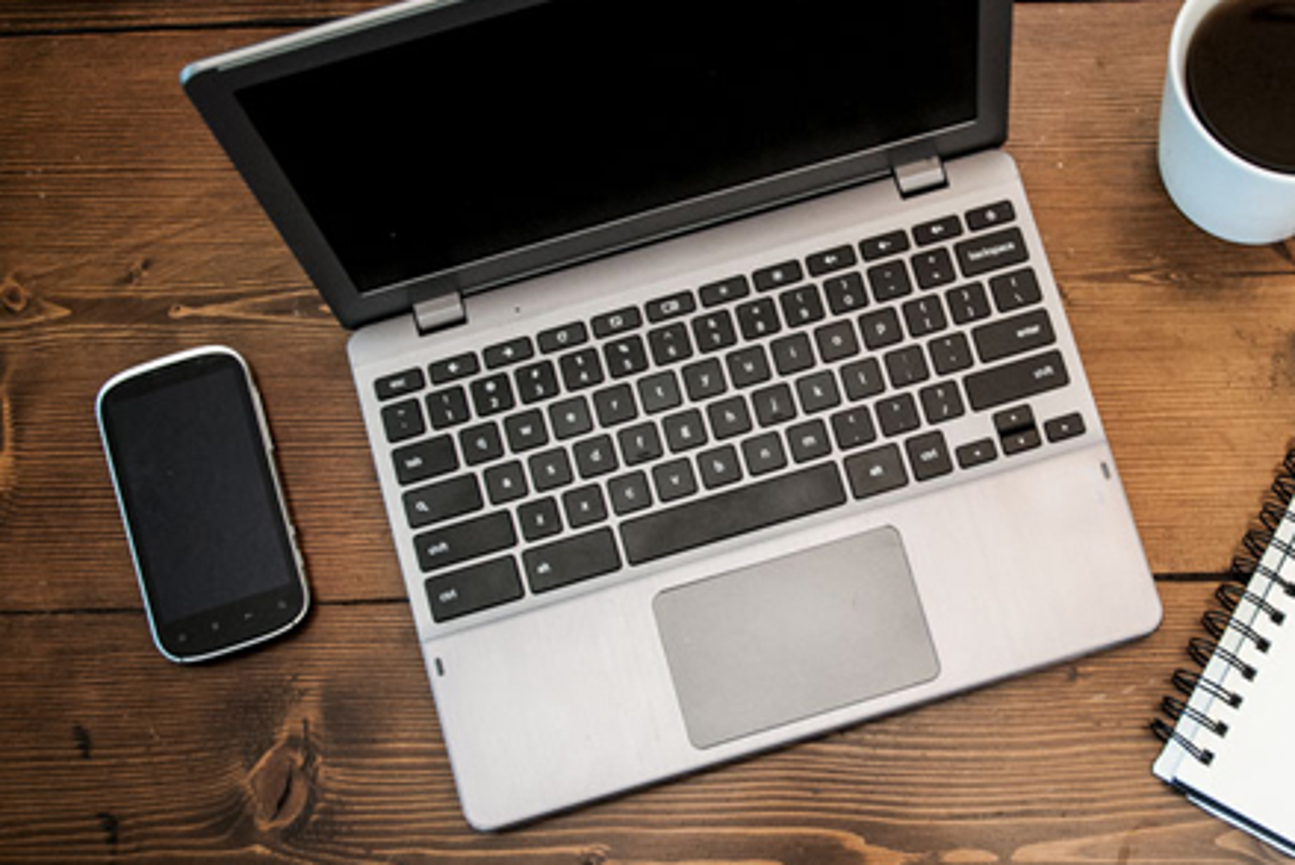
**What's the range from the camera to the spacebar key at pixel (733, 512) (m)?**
0.661 m

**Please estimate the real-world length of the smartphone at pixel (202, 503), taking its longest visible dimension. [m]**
0.119 m

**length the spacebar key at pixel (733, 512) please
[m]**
0.088 m

